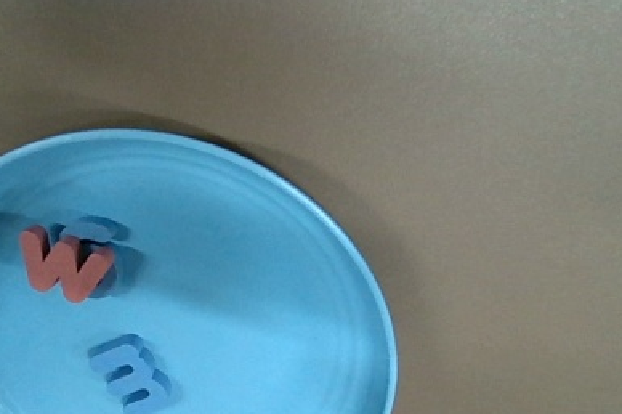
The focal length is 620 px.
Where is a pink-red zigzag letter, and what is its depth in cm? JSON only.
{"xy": [53, 265], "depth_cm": 23.2}
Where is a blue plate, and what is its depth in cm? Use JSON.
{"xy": [254, 304], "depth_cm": 24.7}
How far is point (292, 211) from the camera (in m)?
0.22
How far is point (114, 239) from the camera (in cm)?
24.1
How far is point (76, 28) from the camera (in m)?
0.21
